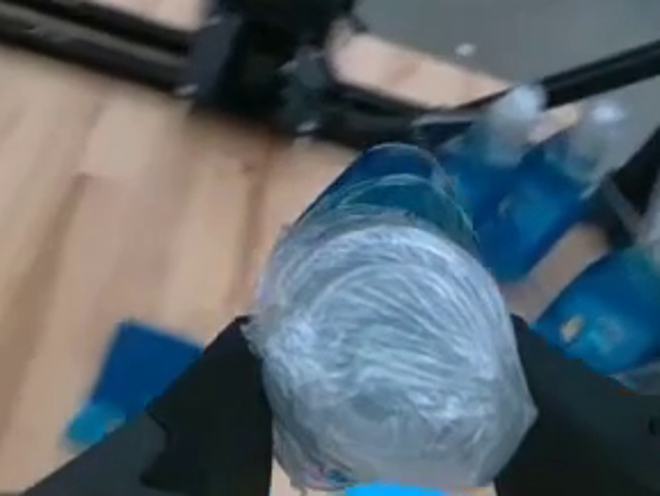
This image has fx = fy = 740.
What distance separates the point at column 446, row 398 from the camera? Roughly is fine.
around 79 mm
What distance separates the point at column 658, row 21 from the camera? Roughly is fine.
around 3151 mm
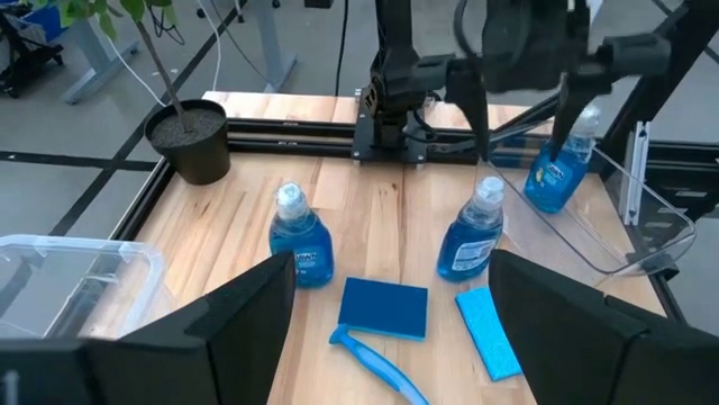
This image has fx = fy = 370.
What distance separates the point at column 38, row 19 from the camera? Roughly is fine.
around 2365 mm
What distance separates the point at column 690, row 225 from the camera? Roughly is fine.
around 413 mm
